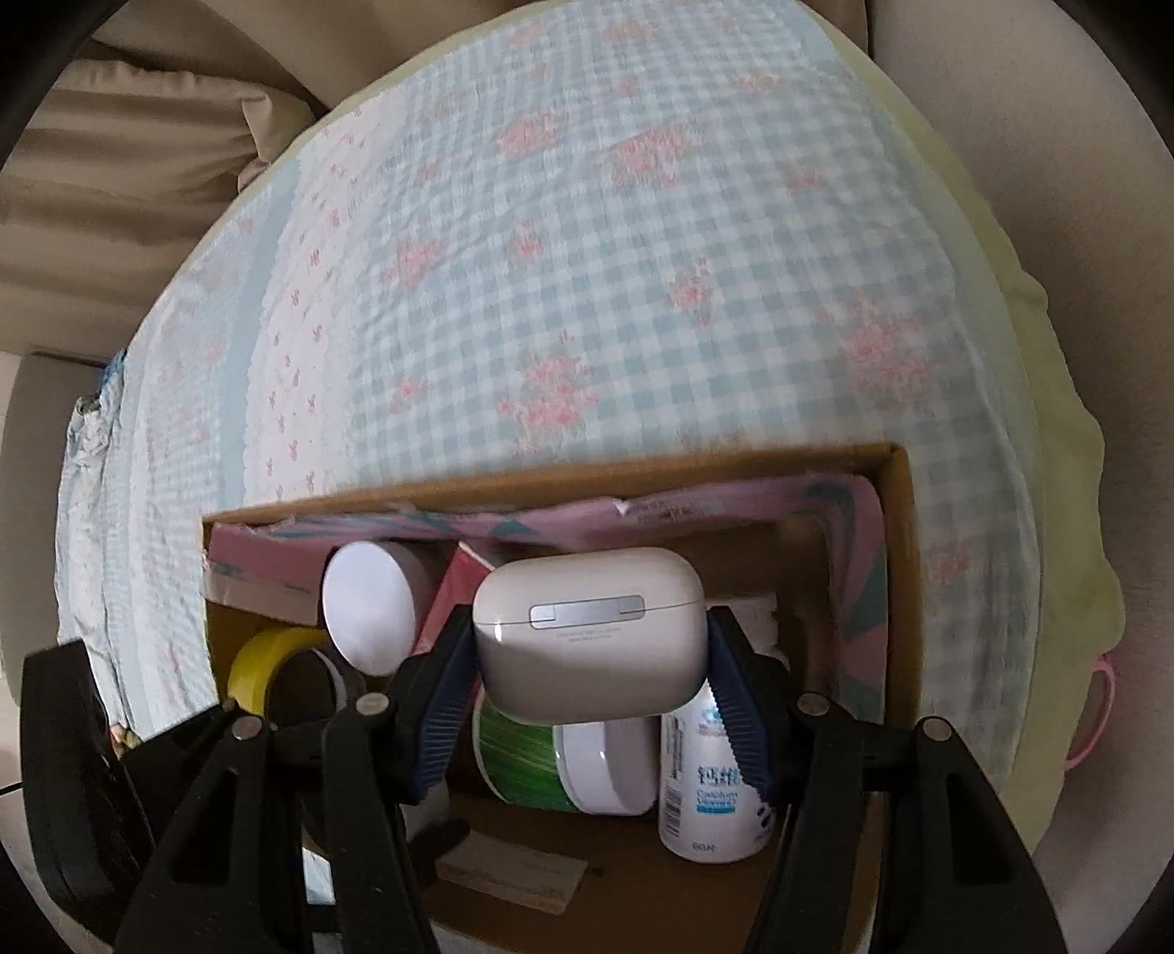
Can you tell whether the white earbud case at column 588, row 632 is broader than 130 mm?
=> no
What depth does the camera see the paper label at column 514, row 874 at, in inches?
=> 5 in
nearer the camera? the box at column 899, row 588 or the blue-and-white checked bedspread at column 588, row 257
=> the box
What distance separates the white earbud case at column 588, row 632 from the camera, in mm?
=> 103 mm
